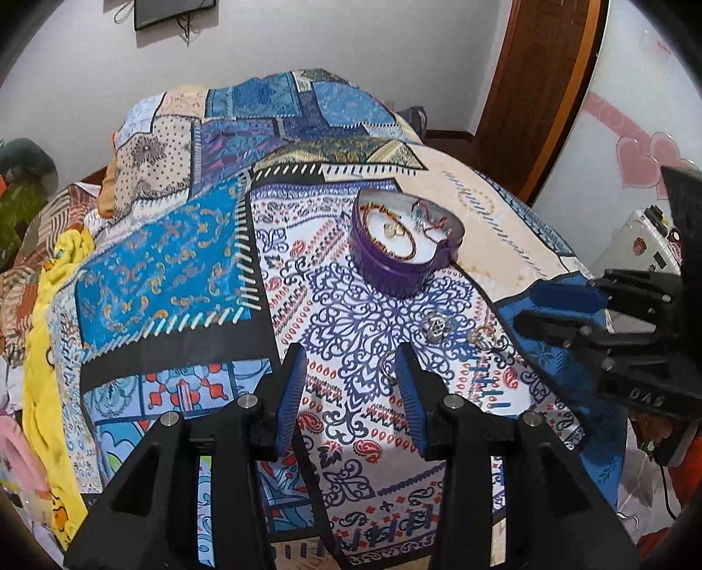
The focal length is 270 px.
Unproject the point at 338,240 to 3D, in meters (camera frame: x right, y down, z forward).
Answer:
(-0.012, -0.036, 0.228)

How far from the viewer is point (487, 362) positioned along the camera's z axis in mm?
166

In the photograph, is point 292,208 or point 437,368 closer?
point 437,368

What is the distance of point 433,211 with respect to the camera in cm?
23.6

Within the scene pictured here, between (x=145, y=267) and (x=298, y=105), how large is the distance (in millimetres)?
608

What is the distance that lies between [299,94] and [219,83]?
802 millimetres

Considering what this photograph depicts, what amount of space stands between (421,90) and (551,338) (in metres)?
1.93

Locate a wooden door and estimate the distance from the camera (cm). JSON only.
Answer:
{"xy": [535, 88], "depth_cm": 111.3}

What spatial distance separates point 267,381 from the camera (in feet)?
0.30

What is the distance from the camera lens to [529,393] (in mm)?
143

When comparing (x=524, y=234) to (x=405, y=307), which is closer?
(x=405, y=307)

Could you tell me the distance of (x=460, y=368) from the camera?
0.544 ft

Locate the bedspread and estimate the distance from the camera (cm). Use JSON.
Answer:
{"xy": [184, 262], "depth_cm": 20.5}

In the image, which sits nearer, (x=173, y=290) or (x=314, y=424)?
(x=314, y=424)

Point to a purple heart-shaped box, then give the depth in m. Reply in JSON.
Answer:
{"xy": [405, 245], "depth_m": 0.207}

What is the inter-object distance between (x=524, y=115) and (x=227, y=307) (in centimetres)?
206.0

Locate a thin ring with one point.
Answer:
(388, 366)

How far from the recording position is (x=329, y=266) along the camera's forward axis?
0.21 meters

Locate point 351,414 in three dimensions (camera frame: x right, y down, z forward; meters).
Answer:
(0.000, 0.080, 0.149)

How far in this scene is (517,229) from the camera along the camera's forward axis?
292 millimetres

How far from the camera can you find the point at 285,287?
203 millimetres
